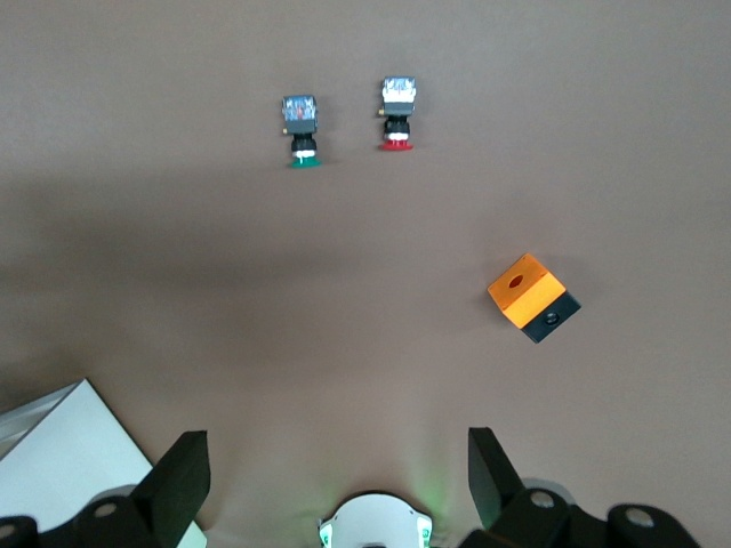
If you stretched a string from pixel (557, 78) straight to pixel (242, 276), how long would it be? In cm, please. Answer: 45.4cm
how far between pixel (374, 499) and pixel (306, 190)
In cm, please. Answer: 50.4cm
What is the depth separation between pixel (557, 78) and pixel (374, 499), the farther of the two? In cm, please. Answer: 21.0cm
Range to pixel (306, 190)? In cm, please. Answer: 54.7cm
